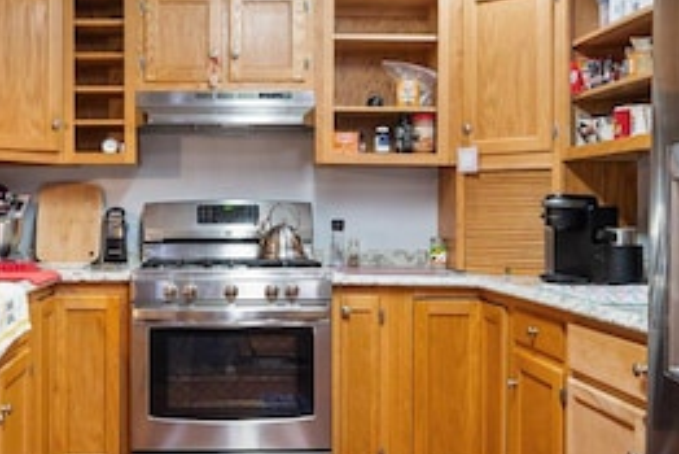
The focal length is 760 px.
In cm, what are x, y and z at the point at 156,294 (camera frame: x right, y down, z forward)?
(-69, 25, 278)

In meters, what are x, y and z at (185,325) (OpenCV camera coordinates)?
(-0.58, 0.37, 2.78)

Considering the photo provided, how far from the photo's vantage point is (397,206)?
12.0ft

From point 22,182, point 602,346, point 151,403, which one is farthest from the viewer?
point 22,182

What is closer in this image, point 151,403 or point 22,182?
point 151,403

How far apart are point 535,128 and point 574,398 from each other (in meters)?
1.20

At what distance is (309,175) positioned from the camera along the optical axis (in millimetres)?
3601

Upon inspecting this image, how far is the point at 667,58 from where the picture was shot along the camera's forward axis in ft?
3.78

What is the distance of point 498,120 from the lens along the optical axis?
3.27m

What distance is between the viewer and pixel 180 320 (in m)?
2.78

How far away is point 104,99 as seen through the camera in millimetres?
3383

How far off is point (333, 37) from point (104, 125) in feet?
3.44

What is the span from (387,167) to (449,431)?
4.05 ft

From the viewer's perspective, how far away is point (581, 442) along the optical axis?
88.5 inches

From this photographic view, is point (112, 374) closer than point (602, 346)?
No

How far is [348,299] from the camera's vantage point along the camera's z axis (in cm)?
299

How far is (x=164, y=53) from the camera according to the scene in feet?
10.4

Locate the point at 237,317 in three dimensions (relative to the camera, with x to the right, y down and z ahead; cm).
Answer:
(-39, 34, 281)

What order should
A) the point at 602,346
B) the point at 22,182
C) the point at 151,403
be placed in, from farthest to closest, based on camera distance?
the point at 22,182 > the point at 151,403 > the point at 602,346

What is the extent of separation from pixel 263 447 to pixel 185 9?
5.99ft

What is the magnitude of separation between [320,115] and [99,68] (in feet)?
3.38

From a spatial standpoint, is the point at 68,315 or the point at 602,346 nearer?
the point at 602,346

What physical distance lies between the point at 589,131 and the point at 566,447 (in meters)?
1.18
